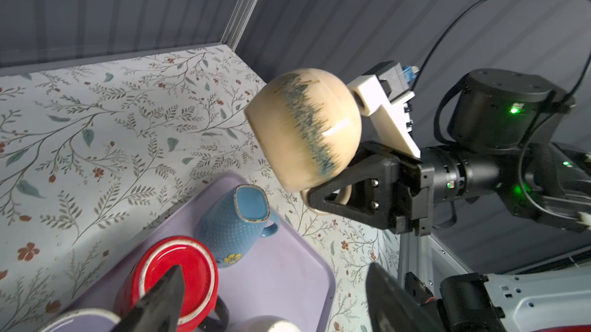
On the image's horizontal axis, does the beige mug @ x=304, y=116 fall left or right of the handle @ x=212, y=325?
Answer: right
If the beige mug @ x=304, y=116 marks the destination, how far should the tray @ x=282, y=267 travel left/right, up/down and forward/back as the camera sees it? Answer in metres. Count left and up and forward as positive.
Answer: [-0.01, 0.21, -0.21]
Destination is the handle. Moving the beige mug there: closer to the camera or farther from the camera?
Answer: farther
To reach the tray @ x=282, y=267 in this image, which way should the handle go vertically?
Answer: up
